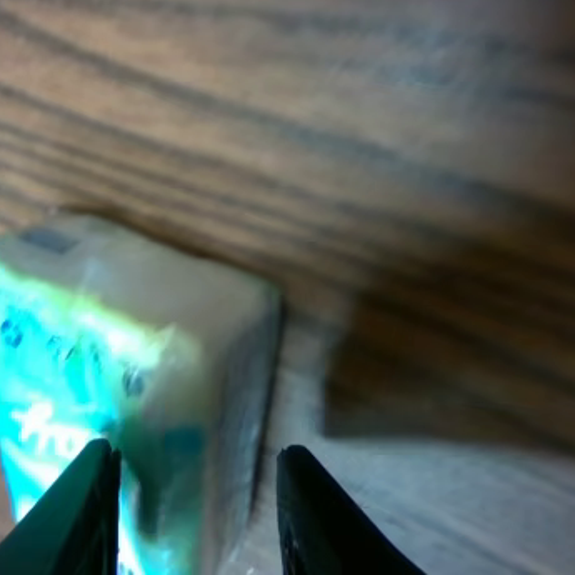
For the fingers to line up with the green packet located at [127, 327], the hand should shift 13 mm left.
